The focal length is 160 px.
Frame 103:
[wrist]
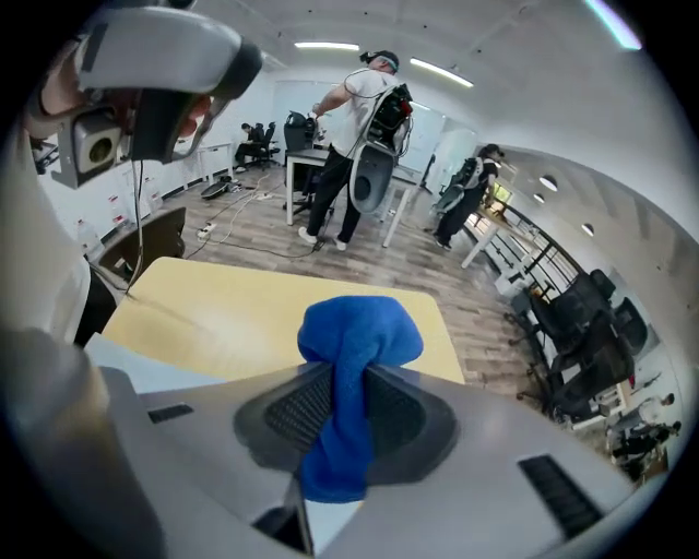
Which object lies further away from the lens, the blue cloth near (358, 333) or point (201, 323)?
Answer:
point (201, 323)
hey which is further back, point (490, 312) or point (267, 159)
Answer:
point (267, 159)
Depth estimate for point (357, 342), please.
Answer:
88 mm
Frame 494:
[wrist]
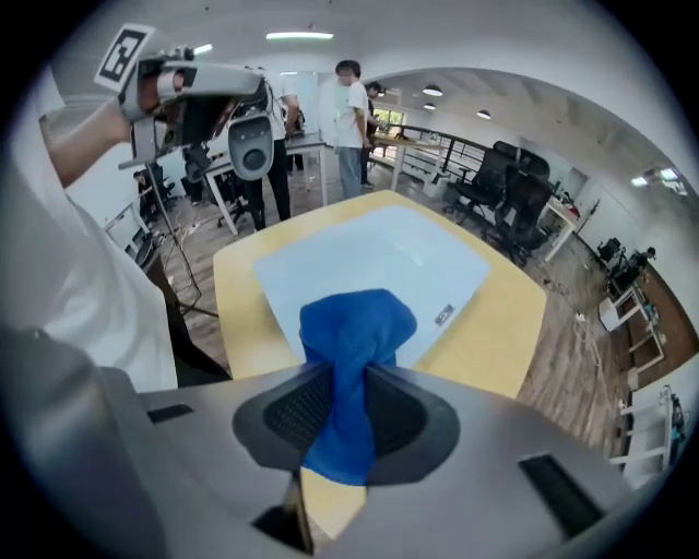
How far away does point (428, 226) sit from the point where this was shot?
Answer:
302 mm
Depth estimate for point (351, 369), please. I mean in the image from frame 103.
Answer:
84 mm
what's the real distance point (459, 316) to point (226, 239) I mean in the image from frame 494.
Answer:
2166 mm
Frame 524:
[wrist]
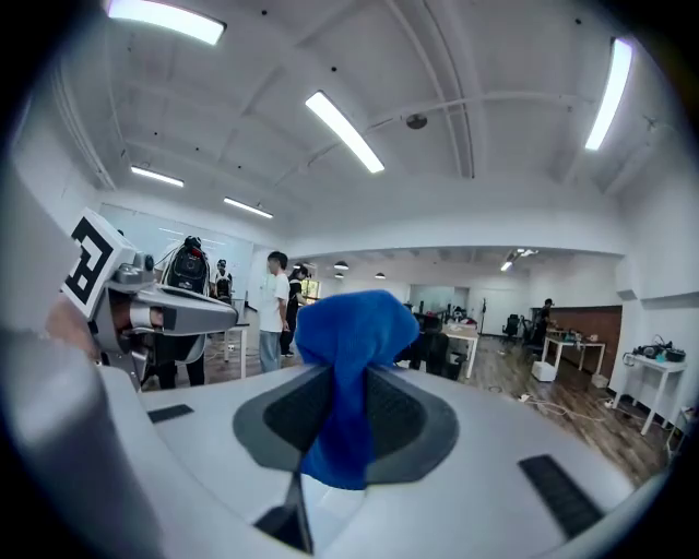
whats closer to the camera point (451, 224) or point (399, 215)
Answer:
point (451, 224)
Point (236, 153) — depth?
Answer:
2533 mm
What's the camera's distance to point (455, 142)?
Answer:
1665 mm
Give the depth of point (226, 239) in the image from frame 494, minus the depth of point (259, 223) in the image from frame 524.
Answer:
-2809 mm
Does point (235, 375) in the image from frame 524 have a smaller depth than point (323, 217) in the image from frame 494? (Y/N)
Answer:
N
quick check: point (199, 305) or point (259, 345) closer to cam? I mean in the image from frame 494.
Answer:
point (259, 345)
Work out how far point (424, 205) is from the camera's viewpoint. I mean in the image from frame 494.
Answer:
2179 mm
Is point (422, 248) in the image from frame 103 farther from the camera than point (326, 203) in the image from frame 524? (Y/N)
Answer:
N
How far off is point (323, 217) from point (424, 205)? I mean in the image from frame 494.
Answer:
2271 mm
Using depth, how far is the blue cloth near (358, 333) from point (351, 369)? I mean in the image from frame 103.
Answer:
21 mm
